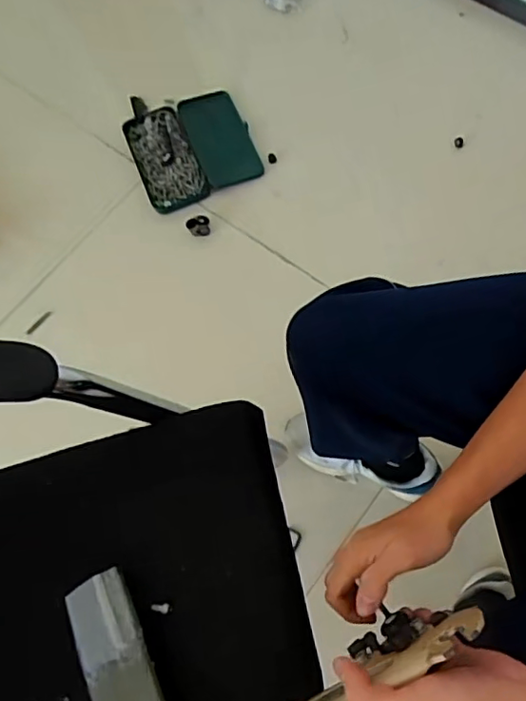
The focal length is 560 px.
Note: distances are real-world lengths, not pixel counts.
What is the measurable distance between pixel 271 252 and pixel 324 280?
12.1 centimetres

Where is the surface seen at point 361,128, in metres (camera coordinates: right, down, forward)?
(0.233, -0.482, 1.236)

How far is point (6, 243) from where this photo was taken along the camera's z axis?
4.071ft

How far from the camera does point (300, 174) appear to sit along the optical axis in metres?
1.226

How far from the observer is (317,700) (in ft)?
1.244

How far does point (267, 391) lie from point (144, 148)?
566mm

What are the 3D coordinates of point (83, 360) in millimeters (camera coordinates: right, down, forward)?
(-331, 24, 1242)

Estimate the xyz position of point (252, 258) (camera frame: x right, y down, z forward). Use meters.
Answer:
(-0.001, -0.186, 1.197)

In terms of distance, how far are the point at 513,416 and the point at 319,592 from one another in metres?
0.612

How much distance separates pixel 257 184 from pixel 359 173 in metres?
0.213

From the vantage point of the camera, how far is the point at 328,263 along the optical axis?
1194mm

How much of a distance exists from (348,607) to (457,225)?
3.077 feet

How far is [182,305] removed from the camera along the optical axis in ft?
4.089

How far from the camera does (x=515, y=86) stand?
1.184 metres

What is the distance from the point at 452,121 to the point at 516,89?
173 mm

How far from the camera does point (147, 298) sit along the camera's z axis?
122.6cm

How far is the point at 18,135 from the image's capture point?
4.406ft

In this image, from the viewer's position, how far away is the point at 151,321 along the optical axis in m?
1.243
